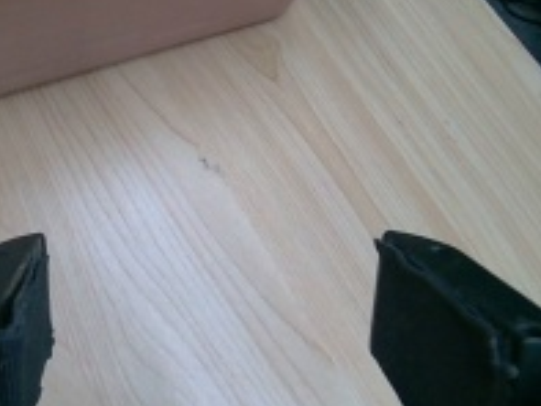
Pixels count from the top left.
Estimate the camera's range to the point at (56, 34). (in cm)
23.1 cm.
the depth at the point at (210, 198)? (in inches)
10.7 in.
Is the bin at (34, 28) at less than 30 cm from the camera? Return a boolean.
True
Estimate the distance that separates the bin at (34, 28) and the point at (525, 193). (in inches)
10.7 in.
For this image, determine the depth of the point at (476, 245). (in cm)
32.3 cm.
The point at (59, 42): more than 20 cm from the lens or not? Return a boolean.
True
